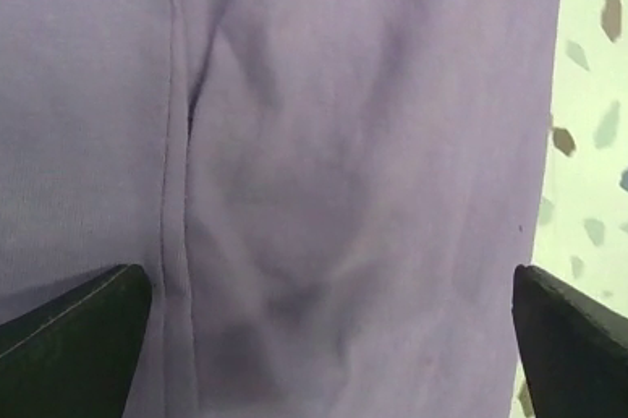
Query: find the forward offset of the cloth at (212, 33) from the fingertips along the approach axis
Result: 50 millimetres
Query: side-to-side offset of the cloth from fingertips
Result: 28 millimetres to the left
